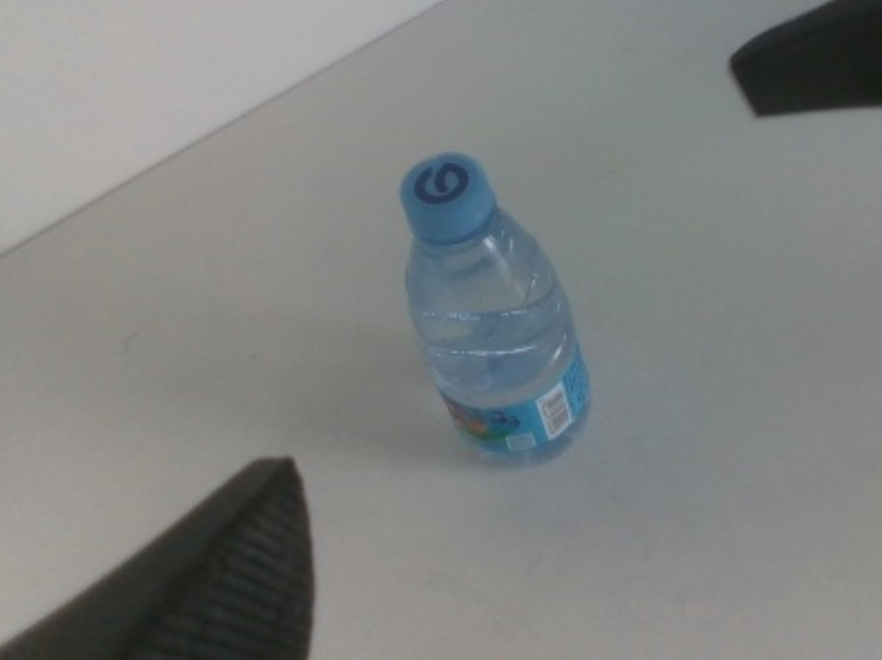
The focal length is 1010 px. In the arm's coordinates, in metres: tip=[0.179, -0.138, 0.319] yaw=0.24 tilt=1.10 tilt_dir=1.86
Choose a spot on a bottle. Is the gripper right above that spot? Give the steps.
Bottle: pixel (489, 312)
Spot straight below the gripper: below the picture
Error right in the picture ≈ -0.061 m
Error up in the picture ≈ 0.181 m
Picture right, in the arm's axes = (cos(yaw), sin(yaw)) = (cos(0.24), sin(0.24)) = (0.971, 0.238)
Picture up, in the arm's axes = (-sin(yaw), cos(yaw)) = (-0.238, 0.971)
Move = error right × picture right + error up × picture up = -0.061 × (0.971, 0.238) + 0.181 × (-0.238, 0.971) = (-0.102, 0.161) m
New position = tip + move = (0.179, -0.138) + (-0.102, 0.161) = (0.077, 0.023) m
Length of the move = √((-0.102)² + 0.161²) = 0.191 m
Lined up (within 0.02 m)? 0.191 ≥ 0.02, so no
